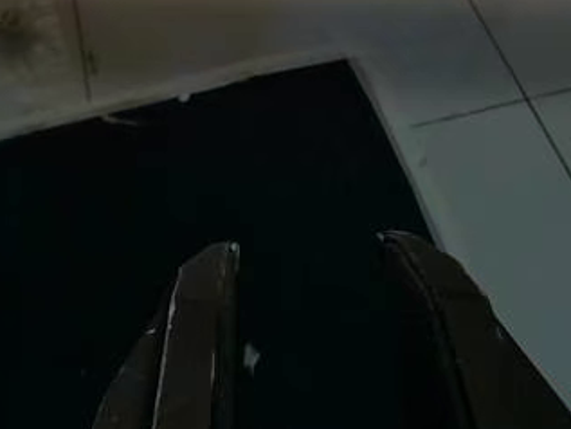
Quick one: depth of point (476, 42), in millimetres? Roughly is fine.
1041
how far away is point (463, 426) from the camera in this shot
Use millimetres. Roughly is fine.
75
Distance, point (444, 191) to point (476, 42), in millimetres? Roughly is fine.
258
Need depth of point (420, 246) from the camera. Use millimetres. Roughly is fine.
103
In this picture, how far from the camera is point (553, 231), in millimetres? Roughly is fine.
893
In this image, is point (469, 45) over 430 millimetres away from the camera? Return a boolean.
True
